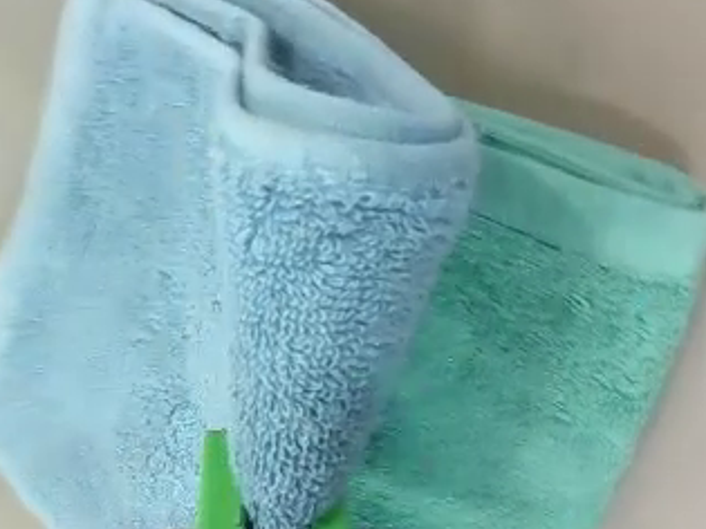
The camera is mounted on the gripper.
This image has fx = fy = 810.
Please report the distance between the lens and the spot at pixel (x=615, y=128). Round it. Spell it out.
Twenty-two centimetres
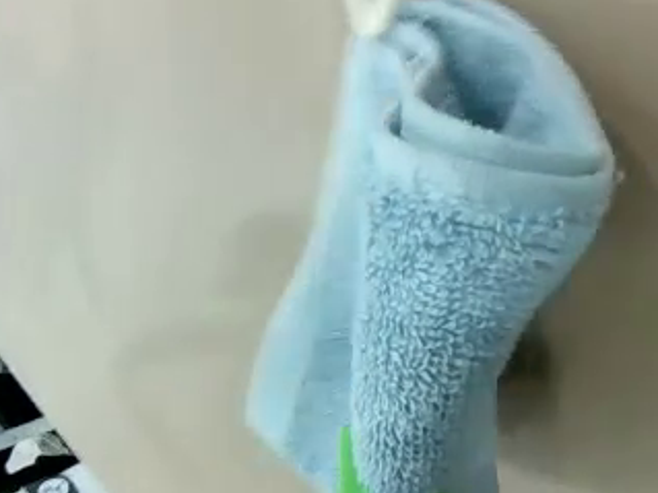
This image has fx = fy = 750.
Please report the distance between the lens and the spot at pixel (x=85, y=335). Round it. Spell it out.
Fifty-five centimetres
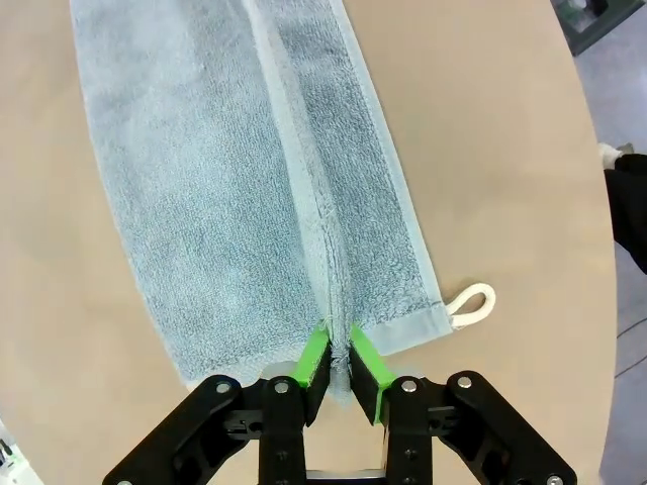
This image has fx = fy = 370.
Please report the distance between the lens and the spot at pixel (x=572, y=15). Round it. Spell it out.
Eighty-two centimetres
